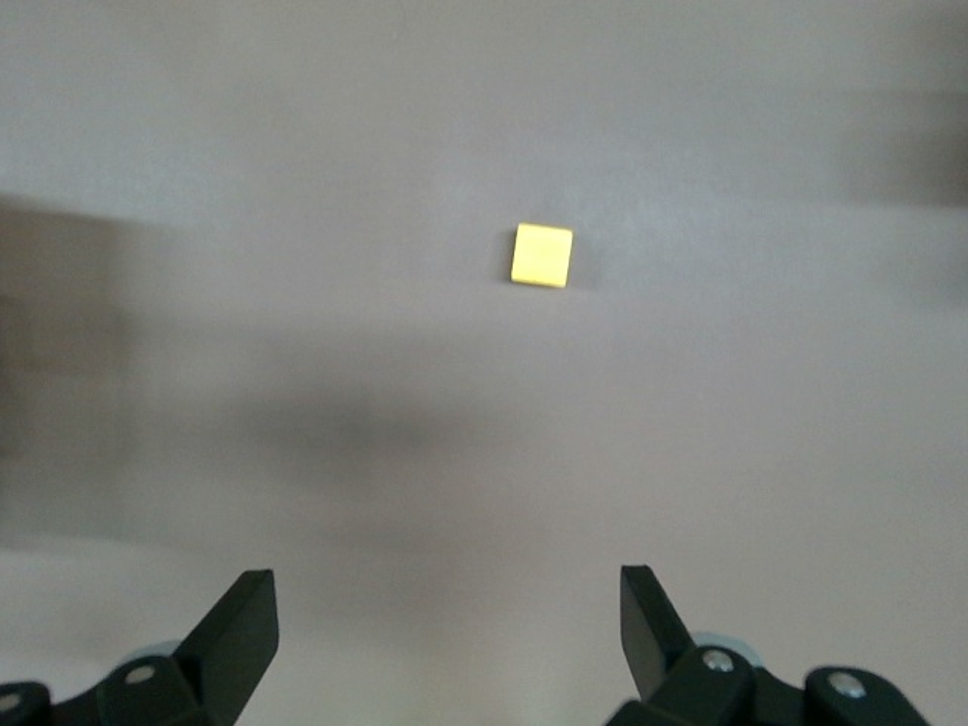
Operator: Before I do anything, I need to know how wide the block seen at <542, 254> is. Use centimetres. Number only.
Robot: 5.3
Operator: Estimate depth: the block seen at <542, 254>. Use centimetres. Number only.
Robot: 52.9
